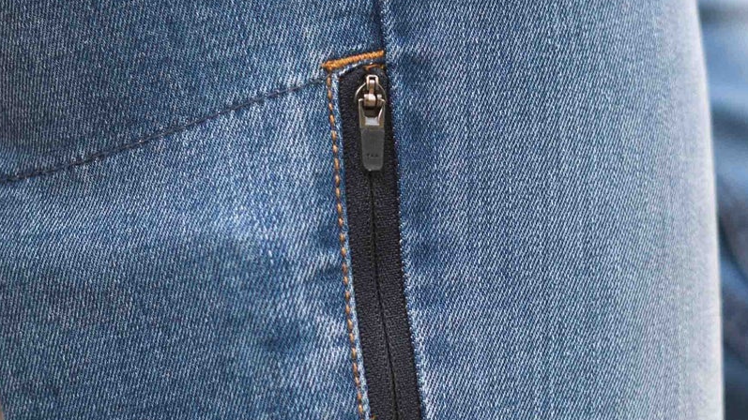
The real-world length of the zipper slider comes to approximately 28 millimeters.
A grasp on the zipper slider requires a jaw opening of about 8 millimeters.
